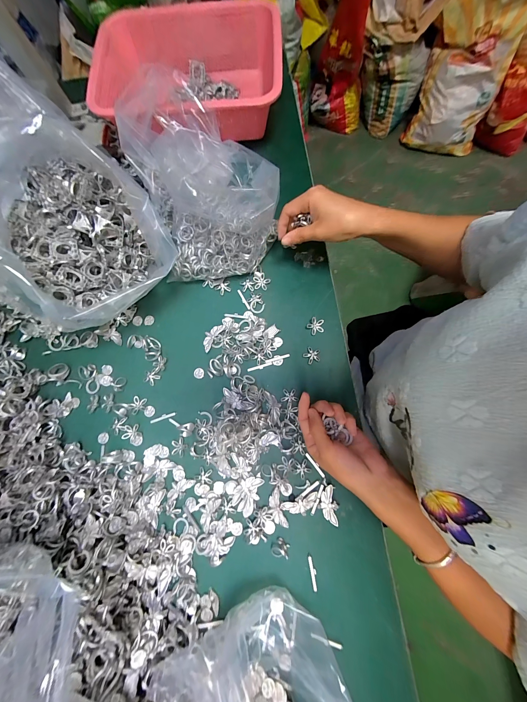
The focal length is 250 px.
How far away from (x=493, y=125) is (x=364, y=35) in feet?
2.442

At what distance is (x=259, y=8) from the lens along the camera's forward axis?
0.408 meters

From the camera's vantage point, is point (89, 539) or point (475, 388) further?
point (89, 539)

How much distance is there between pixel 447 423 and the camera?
0.194 meters

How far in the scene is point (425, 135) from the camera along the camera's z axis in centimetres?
125.9

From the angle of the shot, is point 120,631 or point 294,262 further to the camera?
point 294,262

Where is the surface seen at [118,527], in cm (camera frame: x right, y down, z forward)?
(-18.6, 22.6, 31.8)

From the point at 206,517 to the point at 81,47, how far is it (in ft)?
4.917

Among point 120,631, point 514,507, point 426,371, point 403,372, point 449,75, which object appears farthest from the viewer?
point 449,75

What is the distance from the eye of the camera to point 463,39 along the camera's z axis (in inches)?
40.62

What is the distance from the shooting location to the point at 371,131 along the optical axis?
1377mm

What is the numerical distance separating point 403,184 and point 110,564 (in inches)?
70.25

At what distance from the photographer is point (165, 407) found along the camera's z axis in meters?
0.362

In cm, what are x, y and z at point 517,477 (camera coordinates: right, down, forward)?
(16.1, 8.0, 15.8)

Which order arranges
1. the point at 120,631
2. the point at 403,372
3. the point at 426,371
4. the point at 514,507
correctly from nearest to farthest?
the point at 514,507, the point at 426,371, the point at 403,372, the point at 120,631

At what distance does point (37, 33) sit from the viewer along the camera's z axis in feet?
3.836

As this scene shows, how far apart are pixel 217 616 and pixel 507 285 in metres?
0.452

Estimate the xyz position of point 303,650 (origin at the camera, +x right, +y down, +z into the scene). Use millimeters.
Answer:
(43, 319, 265)

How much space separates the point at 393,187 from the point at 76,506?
1730 millimetres

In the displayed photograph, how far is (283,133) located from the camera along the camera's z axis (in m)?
0.451

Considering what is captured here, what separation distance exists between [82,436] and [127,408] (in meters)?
0.074

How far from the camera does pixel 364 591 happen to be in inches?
12.19

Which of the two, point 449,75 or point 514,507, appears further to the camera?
point 449,75
